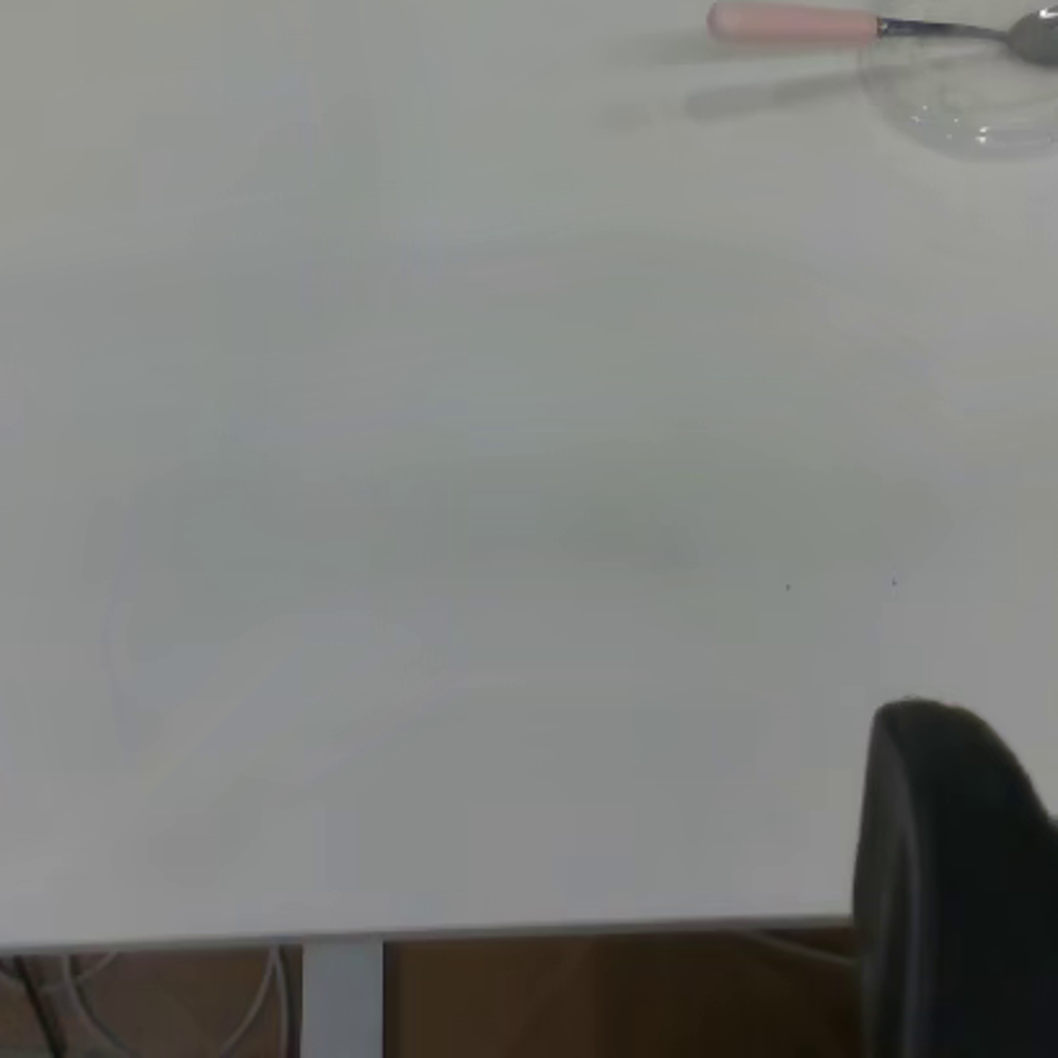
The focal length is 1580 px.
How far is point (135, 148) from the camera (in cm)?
57.6
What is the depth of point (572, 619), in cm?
48.8
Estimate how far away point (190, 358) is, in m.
0.538
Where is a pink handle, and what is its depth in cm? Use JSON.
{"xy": [735, 21], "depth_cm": 57.1}
